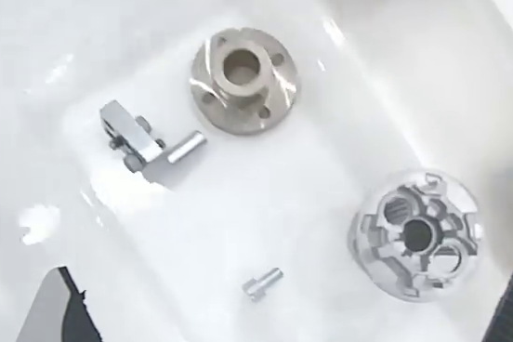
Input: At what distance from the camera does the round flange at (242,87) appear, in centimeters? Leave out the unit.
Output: 22.4
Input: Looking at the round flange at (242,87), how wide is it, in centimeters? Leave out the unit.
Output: 5.9
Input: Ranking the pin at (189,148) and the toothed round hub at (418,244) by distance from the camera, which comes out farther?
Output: pin
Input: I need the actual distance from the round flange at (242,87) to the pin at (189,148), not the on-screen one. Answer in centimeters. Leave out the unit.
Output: 4.1
